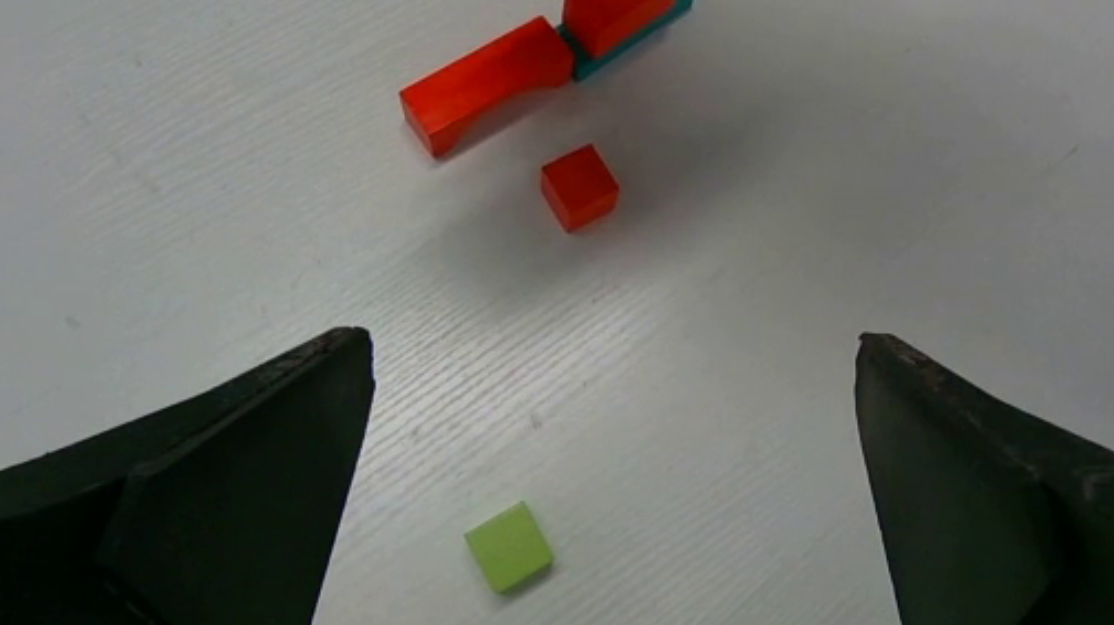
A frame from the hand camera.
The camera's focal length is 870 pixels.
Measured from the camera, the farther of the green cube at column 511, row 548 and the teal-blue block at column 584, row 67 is the teal-blue block.
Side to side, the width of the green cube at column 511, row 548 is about 25 millimeters.
